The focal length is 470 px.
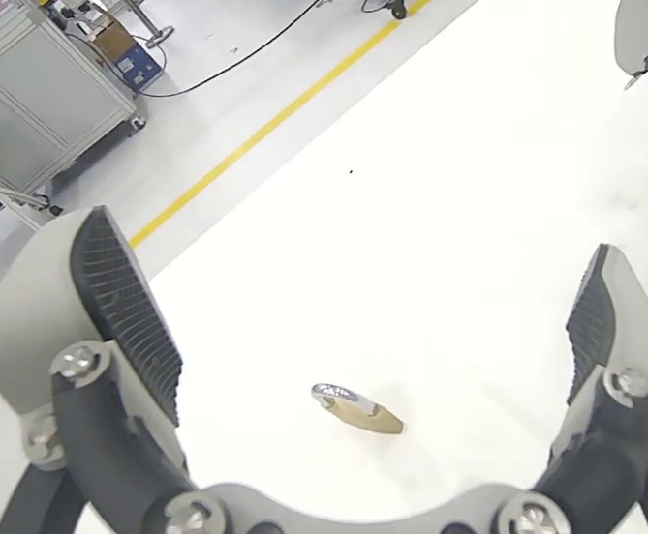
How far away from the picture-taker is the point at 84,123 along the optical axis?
9.850 ft

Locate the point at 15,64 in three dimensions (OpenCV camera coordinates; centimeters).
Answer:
(-178.2, -116.2, 267.2)

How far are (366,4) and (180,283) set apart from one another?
248.1 centimetres

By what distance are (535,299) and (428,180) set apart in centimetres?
15.7

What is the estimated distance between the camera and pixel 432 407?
0.30 m

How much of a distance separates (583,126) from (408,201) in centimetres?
16.0

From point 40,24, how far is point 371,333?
314.6cm

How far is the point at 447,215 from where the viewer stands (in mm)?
381

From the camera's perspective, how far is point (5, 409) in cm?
199.8

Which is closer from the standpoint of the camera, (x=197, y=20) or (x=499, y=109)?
(x=499, y=109)

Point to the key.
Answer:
[633,80]

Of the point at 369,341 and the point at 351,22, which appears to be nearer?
the point at 369,341

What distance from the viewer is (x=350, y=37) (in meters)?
2.33

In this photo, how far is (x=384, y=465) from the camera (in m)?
0.30

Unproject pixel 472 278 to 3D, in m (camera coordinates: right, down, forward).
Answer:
(0.110, 0.008, 0.336)

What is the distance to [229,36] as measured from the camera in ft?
10.99

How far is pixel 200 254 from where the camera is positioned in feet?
1.73

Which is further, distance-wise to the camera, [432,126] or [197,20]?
[197,20]
